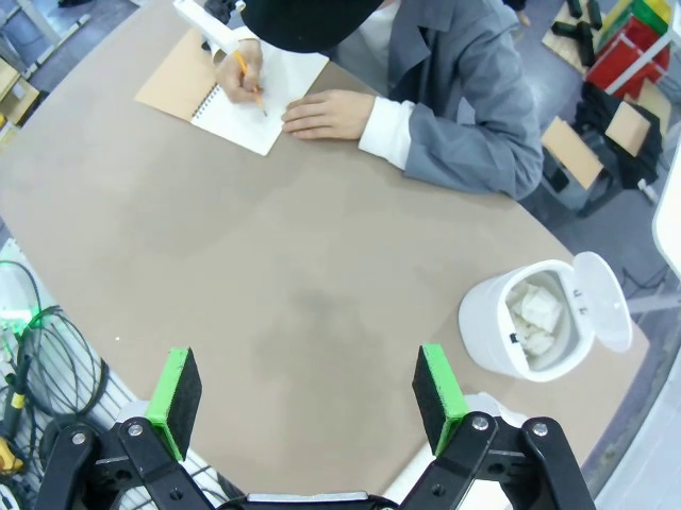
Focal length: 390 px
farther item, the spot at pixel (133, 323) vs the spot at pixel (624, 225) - the spot at pixel (624, 225)
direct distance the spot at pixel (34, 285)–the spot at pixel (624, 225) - 2180mm
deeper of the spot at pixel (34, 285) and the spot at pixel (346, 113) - the spot at pixel (34, 285)
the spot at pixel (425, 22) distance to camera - 467mm
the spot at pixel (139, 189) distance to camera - 541mm
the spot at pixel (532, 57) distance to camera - 1648mm
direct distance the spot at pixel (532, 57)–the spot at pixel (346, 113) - 1728mm
